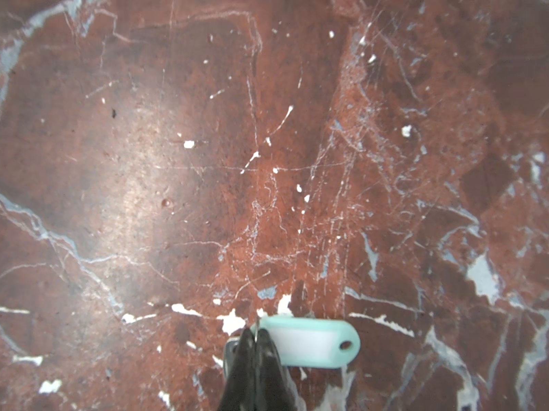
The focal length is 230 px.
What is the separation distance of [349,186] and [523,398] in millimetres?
121

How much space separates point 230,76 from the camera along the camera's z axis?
12.2 centimetres

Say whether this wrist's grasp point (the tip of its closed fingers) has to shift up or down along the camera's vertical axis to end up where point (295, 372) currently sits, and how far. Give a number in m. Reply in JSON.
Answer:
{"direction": "down", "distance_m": 0.020}

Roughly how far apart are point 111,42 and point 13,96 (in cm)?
5.5

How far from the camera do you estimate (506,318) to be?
0.12 metres

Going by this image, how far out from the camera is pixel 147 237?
0.10m

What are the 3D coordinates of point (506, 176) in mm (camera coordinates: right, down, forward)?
(121, -15, 135)

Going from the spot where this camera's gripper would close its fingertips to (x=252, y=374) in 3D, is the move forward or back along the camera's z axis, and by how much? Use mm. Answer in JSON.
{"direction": "back", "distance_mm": 25}

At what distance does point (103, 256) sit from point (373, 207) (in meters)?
0.13

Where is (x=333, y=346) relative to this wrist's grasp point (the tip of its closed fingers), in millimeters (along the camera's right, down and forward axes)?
(36, 7, 11)

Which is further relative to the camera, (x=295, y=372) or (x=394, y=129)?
(x=394, y=129)

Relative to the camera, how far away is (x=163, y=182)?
0.11m

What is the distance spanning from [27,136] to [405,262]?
0.20m

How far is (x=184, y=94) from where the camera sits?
11.7 centimetres

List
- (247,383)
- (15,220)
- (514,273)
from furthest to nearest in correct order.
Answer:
(514,273), (15,220), (247,383)

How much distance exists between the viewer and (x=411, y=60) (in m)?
0.14

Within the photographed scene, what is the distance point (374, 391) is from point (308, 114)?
0.421 ft

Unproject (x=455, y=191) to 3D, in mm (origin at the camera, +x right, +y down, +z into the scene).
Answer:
(93, -7, 130)

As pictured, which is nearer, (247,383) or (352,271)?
(247,383)

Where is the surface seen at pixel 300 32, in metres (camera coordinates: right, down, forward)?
(0.014, -0.090, 0.131)

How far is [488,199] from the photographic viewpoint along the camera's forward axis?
13.2 centimetres

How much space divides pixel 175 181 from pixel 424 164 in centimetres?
12.9

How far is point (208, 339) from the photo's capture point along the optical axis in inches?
4.04

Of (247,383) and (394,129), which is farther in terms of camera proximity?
(394,129)

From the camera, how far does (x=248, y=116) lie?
0.12 meters

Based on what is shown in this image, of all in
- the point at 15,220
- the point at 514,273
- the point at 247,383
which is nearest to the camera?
the point at 247,383

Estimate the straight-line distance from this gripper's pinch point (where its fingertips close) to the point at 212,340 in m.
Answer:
0.02
